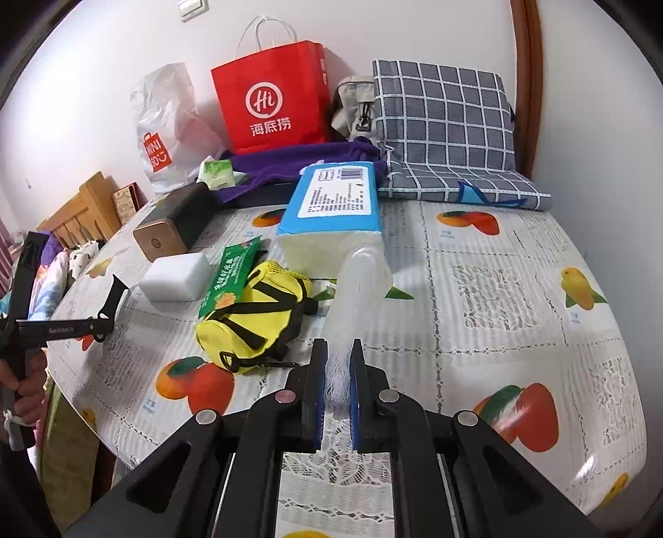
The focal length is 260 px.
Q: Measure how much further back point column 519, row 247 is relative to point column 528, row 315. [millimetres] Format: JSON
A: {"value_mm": 63}
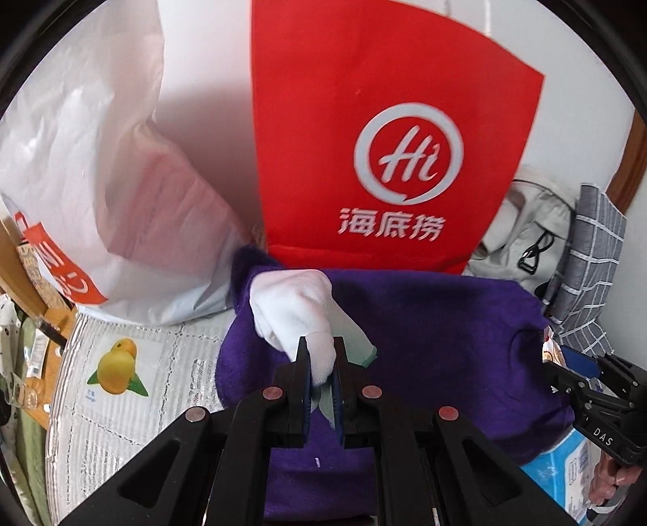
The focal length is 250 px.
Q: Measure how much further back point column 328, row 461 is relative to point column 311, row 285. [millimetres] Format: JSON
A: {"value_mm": 21}
